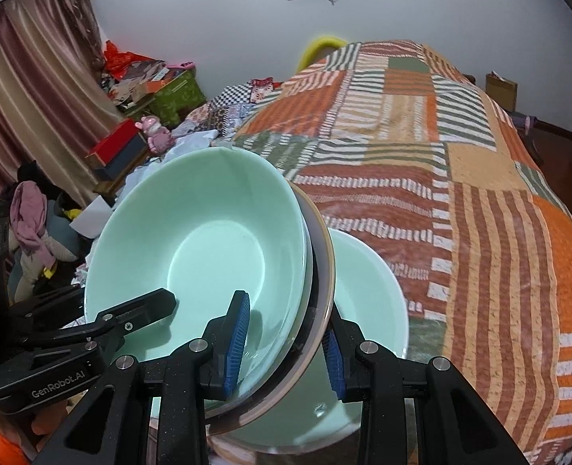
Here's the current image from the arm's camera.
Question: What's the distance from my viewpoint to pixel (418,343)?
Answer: 15.0 cm from the camera.

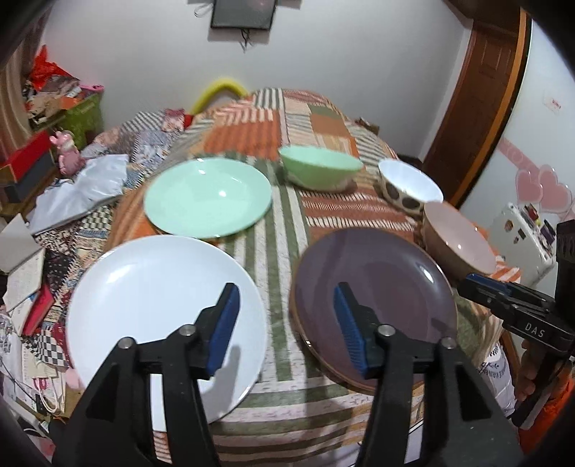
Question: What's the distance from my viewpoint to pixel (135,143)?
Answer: 73.8 cm from the camera.

